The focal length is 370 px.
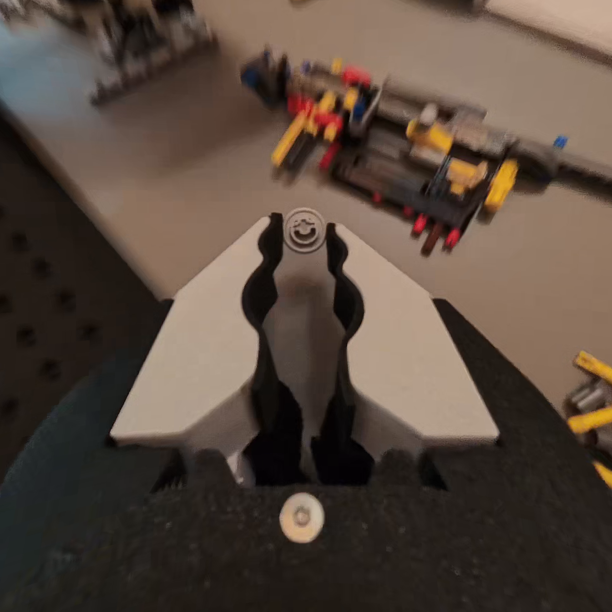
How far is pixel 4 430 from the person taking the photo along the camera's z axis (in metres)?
0.168

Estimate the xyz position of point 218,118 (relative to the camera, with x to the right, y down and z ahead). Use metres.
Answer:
(-0.051, -0.110, 0.200)

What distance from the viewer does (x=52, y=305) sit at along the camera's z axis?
173 millimetres

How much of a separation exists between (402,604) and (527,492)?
27 mm

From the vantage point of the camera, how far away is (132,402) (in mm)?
72

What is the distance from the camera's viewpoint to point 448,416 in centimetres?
6.9

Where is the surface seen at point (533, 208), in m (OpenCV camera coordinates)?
(0.108, -0.048, 0.168)

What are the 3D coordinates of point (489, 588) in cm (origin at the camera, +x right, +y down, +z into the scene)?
(2.2, 3.2, 4.8)

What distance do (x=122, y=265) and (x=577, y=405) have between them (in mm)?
212

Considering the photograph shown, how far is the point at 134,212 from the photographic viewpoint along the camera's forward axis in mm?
198

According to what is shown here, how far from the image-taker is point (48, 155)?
0.213 metres

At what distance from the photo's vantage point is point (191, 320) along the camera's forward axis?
0.089 m

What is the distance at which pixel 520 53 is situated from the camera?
17.9 centimetres

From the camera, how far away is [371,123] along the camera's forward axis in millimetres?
183

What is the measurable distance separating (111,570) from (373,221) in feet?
0.528
